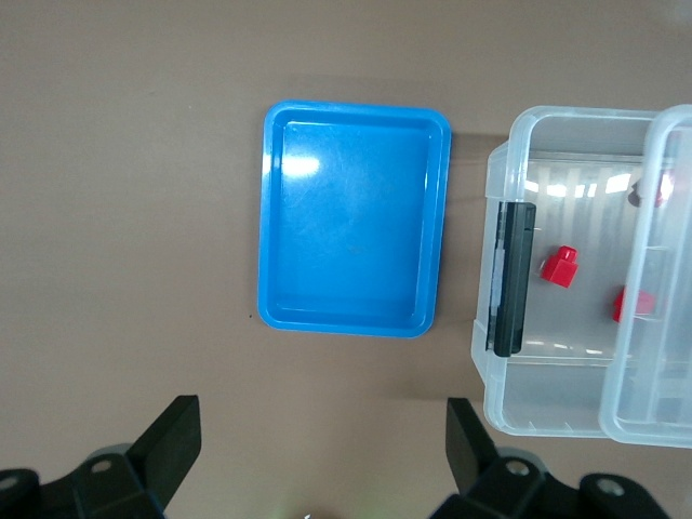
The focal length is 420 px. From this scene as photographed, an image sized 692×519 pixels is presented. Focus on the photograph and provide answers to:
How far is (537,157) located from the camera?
2.020 ft

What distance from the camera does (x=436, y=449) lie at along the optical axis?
2.286 feet

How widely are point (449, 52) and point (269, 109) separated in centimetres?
27.1

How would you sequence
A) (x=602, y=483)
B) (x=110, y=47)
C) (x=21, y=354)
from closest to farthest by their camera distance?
1. (x=602, y=483)
2. (x=110, y=47)
3. (x=21, y=354)

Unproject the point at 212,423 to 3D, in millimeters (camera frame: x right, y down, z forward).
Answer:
(-227, 264, 690)

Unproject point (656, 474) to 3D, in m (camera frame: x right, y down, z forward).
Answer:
(0.519, 0.355, 0.703)

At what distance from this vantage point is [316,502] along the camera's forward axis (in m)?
0.713

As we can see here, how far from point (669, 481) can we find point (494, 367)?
1.597ft

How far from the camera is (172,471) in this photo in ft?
0.421

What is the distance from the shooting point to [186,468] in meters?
0.138

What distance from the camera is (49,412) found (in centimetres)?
68.7

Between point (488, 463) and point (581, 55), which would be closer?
point (488, 463)

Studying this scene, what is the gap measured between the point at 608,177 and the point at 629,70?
15.3 cm

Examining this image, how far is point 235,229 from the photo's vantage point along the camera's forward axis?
0.638 metres

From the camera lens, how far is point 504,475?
0.334 feet

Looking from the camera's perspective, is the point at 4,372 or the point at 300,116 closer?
the point at 300,116

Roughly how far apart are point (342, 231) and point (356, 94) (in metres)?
0.201

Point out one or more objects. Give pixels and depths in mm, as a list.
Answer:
- latch (515, 279): 470 mm
